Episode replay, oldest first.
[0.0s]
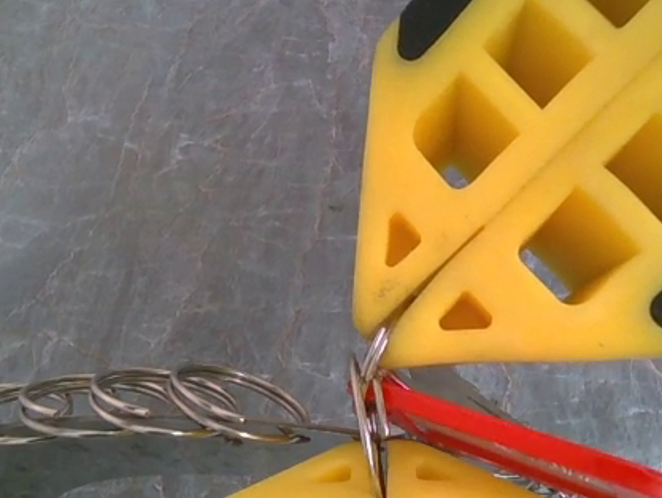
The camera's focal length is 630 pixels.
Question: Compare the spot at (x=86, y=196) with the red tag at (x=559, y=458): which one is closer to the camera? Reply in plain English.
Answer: The red tag at (x=559, y=458) is nearer the lens.

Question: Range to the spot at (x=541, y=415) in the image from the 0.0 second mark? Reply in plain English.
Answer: Somewhere near 11.0 inches.

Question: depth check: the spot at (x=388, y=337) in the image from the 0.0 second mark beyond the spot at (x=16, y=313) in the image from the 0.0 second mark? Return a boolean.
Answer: false

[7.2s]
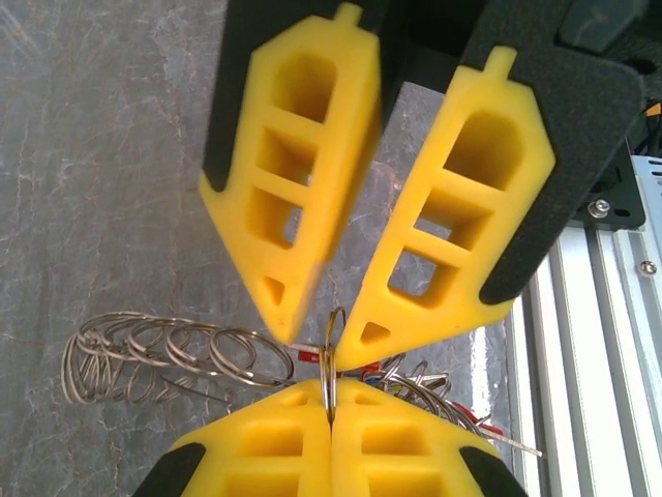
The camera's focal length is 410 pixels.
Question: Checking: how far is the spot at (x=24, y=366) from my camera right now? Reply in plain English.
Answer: About 9.7 inches.

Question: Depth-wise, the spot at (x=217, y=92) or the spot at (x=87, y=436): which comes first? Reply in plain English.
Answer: The spot at (x=217, y=92) is closest.

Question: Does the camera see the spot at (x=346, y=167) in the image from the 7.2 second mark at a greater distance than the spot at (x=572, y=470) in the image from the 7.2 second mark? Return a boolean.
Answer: false

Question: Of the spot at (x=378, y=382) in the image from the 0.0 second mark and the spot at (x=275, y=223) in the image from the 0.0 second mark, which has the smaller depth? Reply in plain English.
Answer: The spot at (x=378, y=382) in the image from the 0.0 second mark, by the look of it.

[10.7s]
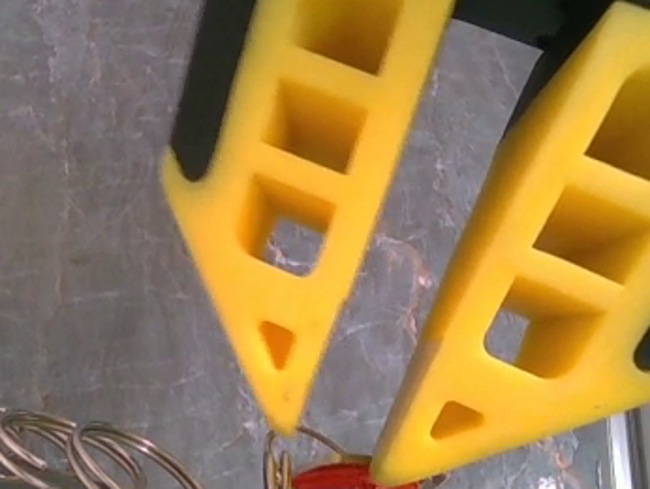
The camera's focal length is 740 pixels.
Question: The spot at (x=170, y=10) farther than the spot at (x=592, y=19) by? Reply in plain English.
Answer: Depth difference is 13.9 inches.

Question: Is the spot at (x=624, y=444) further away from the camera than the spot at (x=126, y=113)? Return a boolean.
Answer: false

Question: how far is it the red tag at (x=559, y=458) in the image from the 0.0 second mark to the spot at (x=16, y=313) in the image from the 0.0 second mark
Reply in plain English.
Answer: It's about 12.0 inches.

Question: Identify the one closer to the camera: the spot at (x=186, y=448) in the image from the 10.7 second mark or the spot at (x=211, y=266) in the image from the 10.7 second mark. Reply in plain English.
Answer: That's the spot at (x=211, y=266) in the image from the 10.7 second mark.

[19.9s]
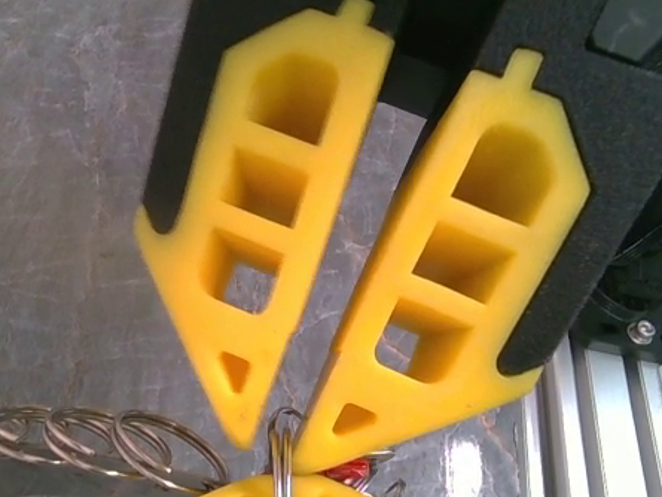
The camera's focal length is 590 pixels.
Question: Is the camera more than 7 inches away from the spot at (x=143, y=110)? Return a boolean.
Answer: true

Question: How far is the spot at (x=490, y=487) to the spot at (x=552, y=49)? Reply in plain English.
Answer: Roughly 9.7 inches.

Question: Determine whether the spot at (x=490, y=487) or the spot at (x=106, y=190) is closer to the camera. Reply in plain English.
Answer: I'd say the spot at (x=490, y=487).

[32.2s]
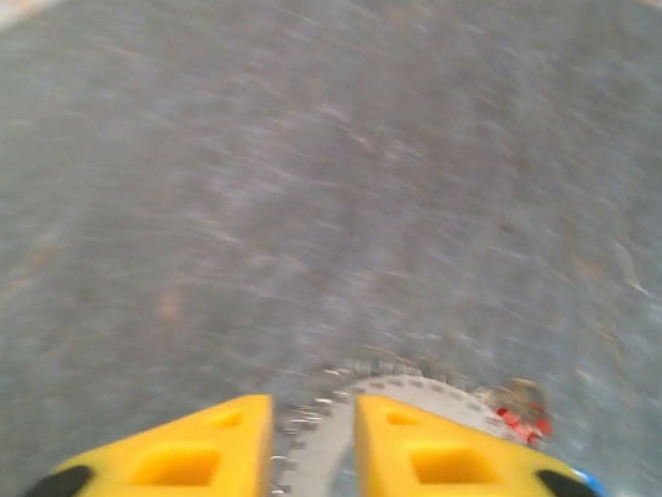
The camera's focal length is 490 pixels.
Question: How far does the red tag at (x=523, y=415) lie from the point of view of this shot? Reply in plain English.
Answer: That's 11.3 inches.

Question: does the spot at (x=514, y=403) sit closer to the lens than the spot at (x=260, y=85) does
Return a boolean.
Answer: true

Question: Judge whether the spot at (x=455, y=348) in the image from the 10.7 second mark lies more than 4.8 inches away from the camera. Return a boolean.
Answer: false

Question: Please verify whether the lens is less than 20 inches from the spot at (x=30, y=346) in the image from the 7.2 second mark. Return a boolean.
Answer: true

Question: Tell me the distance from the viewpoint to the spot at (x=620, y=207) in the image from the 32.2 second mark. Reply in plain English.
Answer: I'd say 14.6 inches.

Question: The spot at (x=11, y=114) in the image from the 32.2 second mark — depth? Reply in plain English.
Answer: The depth is 15.0 inches.

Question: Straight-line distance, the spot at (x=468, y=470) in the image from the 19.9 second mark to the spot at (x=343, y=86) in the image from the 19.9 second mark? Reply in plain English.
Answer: I'd say 9.7 inches.

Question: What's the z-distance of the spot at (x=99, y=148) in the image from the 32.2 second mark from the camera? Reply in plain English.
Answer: About 14.5 inches.

